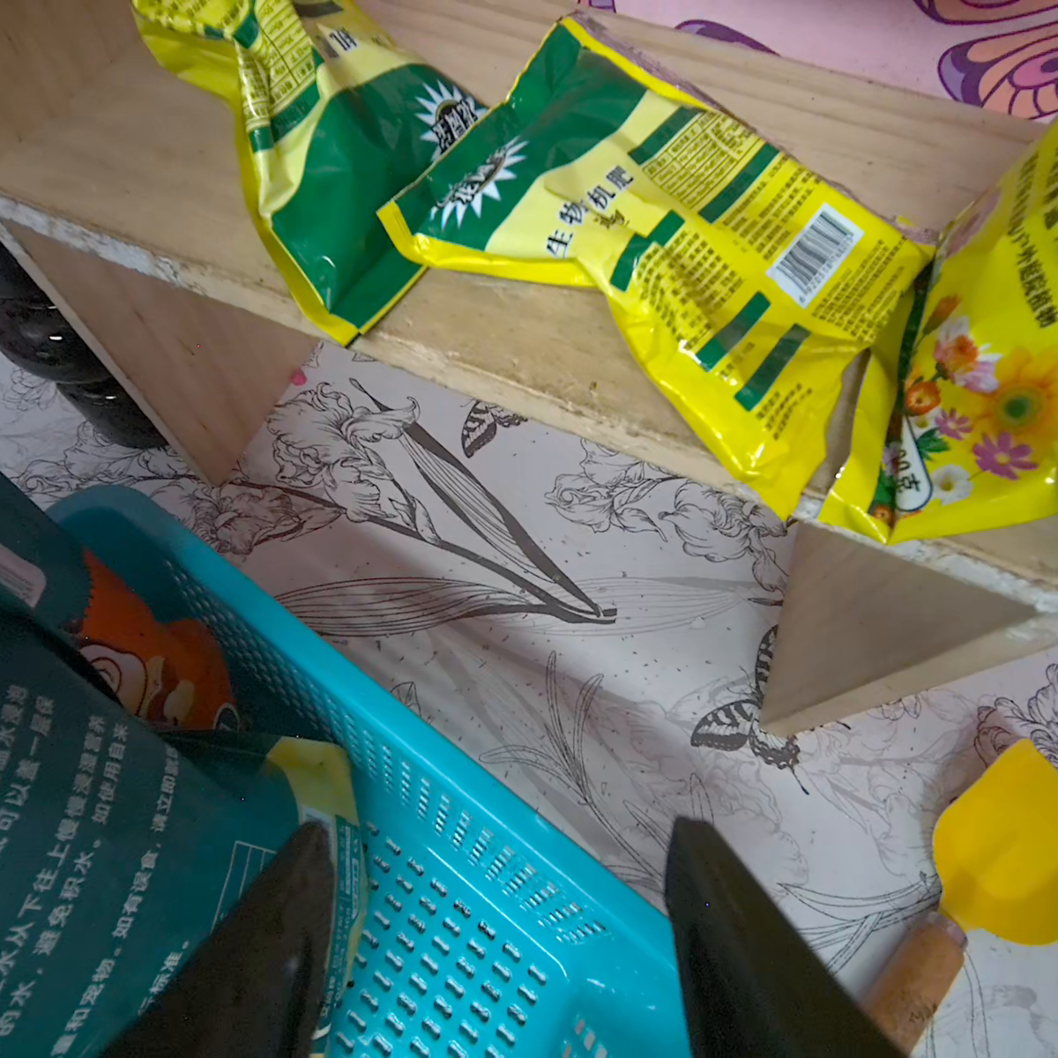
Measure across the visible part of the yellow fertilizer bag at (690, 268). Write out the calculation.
Actual span ≈ 13.9 cm
Edges: (480, 122), (841, 374)
Span in the image = sqrt((841 - 480)^2 + (374 - 122)^2) = 440 px
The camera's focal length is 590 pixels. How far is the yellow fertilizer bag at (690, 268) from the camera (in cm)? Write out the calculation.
Depth = focal length * actual span / span in the image = 590 * 13.9 / 440 = 18.6 cm
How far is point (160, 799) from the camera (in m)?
0.191
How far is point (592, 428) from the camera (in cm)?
18.1
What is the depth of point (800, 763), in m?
0.339
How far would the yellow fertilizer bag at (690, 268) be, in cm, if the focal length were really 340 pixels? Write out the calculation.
Depth = focal length * actual span / span in the image = 340 * 13.9 / 440 = 10.7 cm
